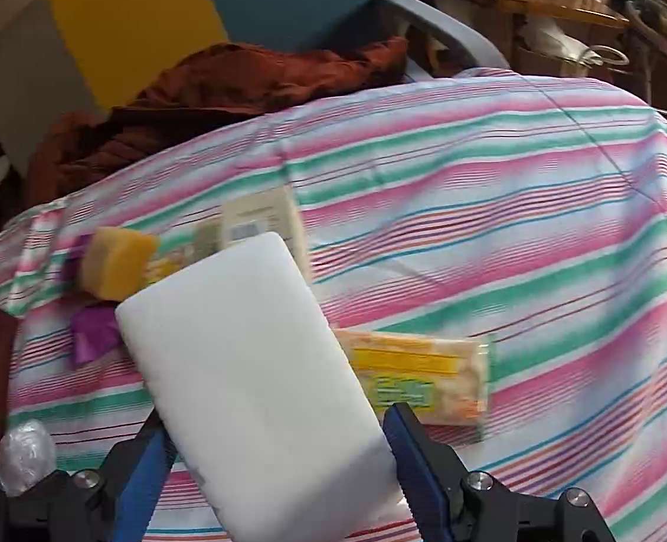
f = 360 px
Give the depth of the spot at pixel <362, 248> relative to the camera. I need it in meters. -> It's 0.269 m away.
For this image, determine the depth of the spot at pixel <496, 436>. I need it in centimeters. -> Depth: 18.0 cm.
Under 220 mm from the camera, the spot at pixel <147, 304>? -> yes
